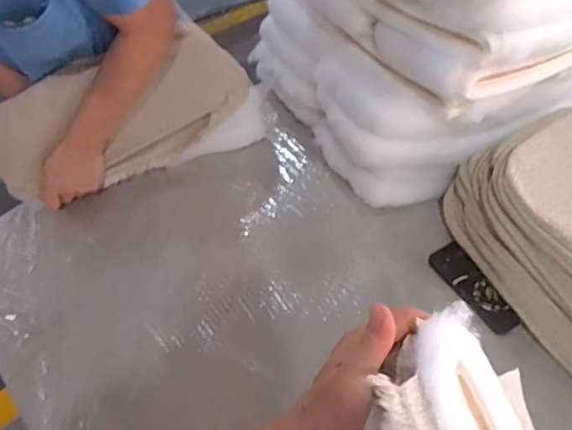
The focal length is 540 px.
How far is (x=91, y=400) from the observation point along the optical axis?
744 millimetres

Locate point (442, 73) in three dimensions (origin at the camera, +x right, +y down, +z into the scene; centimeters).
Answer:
(20.5, -18.5, 69.6)

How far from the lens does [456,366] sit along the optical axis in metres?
0.384

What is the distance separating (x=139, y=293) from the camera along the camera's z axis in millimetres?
839

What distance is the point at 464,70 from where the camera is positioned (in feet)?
2.189

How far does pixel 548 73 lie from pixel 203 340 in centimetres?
65.0

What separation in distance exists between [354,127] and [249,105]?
23.0cm

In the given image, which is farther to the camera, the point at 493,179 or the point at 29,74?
the point at 29,74

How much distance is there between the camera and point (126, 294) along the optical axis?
33.12 inches

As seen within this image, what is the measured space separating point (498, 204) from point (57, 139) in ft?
2.352

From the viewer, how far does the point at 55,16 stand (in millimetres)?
715

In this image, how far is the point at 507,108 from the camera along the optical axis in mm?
802

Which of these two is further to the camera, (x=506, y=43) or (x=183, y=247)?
(x=183, y=247)

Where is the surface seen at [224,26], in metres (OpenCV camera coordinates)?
(-0.291, -0.905, 2.624)

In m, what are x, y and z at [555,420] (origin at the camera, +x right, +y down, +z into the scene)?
(0.356, 0.271, 0.685)

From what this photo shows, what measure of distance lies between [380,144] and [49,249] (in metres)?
0.569

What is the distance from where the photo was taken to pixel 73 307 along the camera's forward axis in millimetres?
833

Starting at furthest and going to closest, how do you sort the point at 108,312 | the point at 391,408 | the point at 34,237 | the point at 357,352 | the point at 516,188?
the point at 34,237 → the point at 108,312 → the point at 516,188 → the point at 357,352 → the point at 391,408

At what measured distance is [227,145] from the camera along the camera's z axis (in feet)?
3.307

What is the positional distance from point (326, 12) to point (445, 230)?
408 millimetres

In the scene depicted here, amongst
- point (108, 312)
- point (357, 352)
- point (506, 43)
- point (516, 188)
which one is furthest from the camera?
point (108, 312)

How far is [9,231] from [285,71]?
55.8 cm

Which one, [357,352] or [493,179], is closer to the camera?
[357,352]
